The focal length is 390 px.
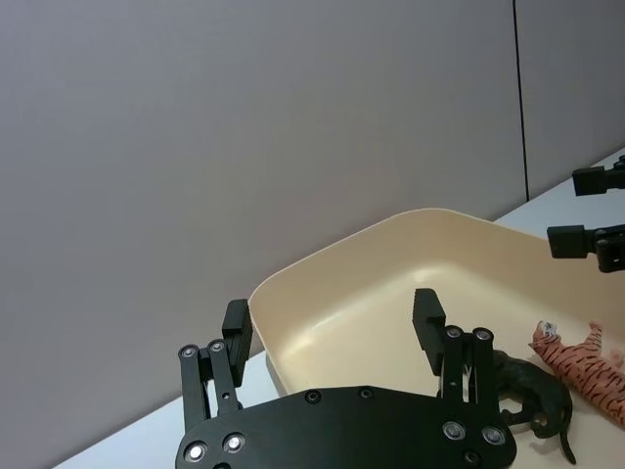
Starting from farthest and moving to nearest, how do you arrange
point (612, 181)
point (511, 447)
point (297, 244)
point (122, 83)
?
point (297, 244)
point (122, 83)
point (612, 181)
point (511, 447)

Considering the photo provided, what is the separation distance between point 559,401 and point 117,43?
0.40 meters

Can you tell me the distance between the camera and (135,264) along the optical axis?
1.086 feet

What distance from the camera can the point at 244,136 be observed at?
1.135 feet

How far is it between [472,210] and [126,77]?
0.43m

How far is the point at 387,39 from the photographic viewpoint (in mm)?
391

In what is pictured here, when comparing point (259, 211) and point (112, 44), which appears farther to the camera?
point (259, 211)

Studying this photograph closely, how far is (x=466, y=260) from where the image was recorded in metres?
0.41

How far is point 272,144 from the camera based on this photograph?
361 mm

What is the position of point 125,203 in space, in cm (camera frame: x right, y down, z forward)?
(-15.3, -2.6, 31.4)

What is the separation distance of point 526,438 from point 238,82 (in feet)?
1.15

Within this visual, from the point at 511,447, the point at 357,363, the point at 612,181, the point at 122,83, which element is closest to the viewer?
the point at 511,447

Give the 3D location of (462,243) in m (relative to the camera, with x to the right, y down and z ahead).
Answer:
(0.160, 0.009, 0.412)

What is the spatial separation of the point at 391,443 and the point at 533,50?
56.4 cm

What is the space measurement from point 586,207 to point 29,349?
2.127 feet

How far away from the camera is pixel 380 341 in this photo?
366 mm

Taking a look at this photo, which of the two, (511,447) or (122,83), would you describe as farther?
(122,83)

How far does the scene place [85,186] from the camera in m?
0.30

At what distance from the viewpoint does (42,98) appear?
10.63 inches

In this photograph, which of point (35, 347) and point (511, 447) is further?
point (35, 347)

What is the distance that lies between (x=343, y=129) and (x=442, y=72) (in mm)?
146

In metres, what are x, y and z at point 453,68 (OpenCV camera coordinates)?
(0.162, -0.192, 0.442)

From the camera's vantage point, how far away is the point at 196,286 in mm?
364
